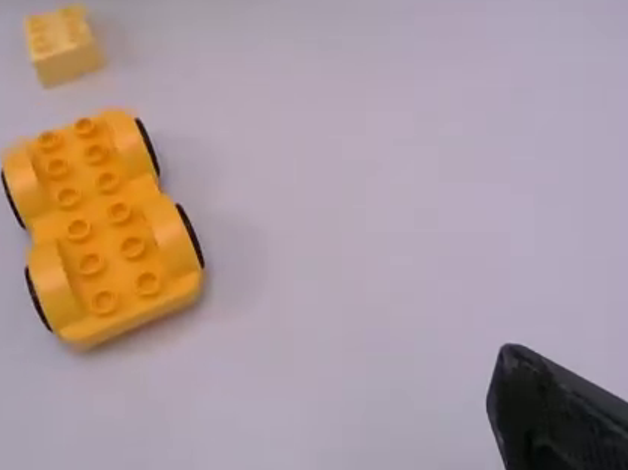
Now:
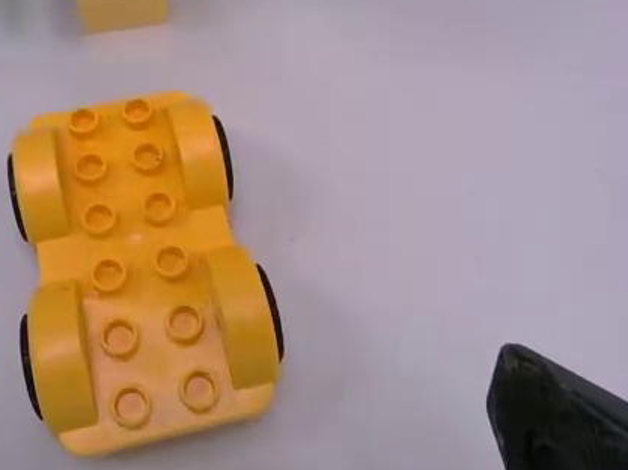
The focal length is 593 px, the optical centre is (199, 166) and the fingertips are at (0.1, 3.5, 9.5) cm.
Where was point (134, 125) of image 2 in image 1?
[83, 135]
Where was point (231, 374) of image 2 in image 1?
[167, 271]
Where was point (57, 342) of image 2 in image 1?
[50, 275]
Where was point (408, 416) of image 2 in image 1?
[304, 290]
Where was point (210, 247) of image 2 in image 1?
[143, 199]
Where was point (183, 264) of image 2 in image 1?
[127, 213]
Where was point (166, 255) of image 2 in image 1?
[115, 210]
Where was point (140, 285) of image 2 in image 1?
[100, 231]
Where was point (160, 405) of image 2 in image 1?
[123, 298]
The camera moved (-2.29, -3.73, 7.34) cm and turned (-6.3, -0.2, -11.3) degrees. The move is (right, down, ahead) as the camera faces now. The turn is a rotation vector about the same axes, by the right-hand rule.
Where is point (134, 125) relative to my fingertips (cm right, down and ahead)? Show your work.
Match in image 1: (83, 135)
Lens distortion: small
Without the rotation = (83, 135) rotated by (6.3, 0.2, 11.3) degrees = (98, 47)
Disparity in y = 47 - 125 = -78 px
Pixels from centre = 47 - 166 = -119 px
Depth = (focal length * move down - pixels from centre * move ahead) / disparity = (593 * (-3.73) - (-119) * 7.34) / (-78) = (-2211.89 - (-873.46)) / (-78) = -1338.43 / (-78) = 17.2 cm
Right of the camera = (x - centre x) * depth / focal length = (134 - 199) * 17.2 / 593 = -1.9 cm
Down from the camera = (y - centre y) * depth / focal length = (125 - 166) * 17.2 / 593 = -1.2 cm
From the fingertips = (right, down, depth) - fingertips = (-1.9, -1.2, 17.2) - (0.1, 3.5, 9.5) = (-2.0, -4.7, 7.7) cm
Is that point where the fingertips would close? no
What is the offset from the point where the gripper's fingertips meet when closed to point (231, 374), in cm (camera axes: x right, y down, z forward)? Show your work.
Match in image 1: (167, 271)
Lens distortion: small
Without the rotation = (167, 271) rotated by (6.3, 0.2, 11.3) degrees = (156, 197)
Disparity in y = 197 - 374 = -177 px
Pixels from centre = 197 - 166 = 31 px
Depth = (focal length * move down - pixels from centre * move ahead) / disparity = (593 * (-3.73) - 31 * 7.34) / (-177) = (-2211.89 - 227.54) / (-177) = -2439.43 / (-177) = 13.8 cm
Right of the camera = (x - centre x) * depth / focal length = (231 - 199) * 13.8 / 593 = 0.7 cm
Down from the camera = (y - centre y) * depth / focal length = (374 - 166) * 13.8 / 593 = 4.8 cm
From the fingertips = (right, down, depth) - fingertips = (0.7, 4.8, 13.8) - (0.1, 3.5, 9.5) = (0.6, 1.3, 4.3) cm
Is that point where the fingertips would close? no
